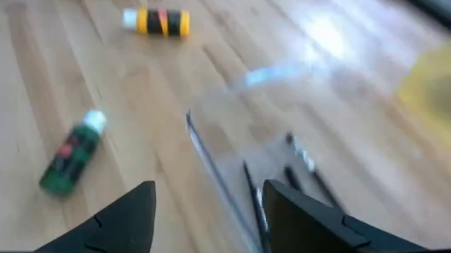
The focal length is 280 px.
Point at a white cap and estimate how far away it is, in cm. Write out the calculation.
Location: (95, 120)
Edge pixels: (86, 113), (104, 126)
Apparent size = √((104 − 86)² + (126 − 113)²) = 22 px
Actual size ≈ 2.5 cm
Depth = focal length × actual size / apparent size = 280 × 2.5 / 22 = 31.8 cm
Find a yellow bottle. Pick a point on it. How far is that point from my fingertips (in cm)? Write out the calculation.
Where the fingertips would meet: at (217, 195), depth ≈ 10.9 cm
Yellow bottle: at (152, 21), depth ≈ 41.2 cm
Forward = object depth − fingertip depth = 41.2 − 10.9 = 30.3 cm
Right of the fingertips ≈ -6.7 cm
Down from the fingertips ≈ -20.5 cm
Distance = √(forward² + right² + down²) = √(30.3² + (-6.7)² + (-20.5)²) = 37.2 cm
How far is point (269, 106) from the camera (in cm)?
37.2
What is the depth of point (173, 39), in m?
0.431
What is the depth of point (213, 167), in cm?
32.3
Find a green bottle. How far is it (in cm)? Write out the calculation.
Location: (74, 153)
Edge pixels: (51, 193), (100, 112)
Apparent size = √((100 − 51)² + (193 − 112)²) = 95 px
Actual size ≈ 10.3 cm
Depth = focal length × actual size / apparent size = 280 × 10.3 / 95 = 30.4 cm
